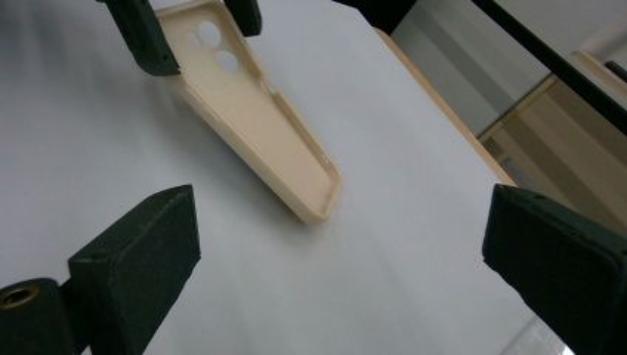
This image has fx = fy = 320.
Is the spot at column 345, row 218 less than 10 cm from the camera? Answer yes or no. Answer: No.
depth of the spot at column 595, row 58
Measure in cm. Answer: 124.3 cm.
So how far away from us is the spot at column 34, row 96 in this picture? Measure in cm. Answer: 19.3 cm.
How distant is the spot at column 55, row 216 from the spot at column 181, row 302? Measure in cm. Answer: 7.6 cm.
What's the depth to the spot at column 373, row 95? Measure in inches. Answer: 16.5 in.
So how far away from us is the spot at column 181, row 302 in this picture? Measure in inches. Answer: 6.3 in.
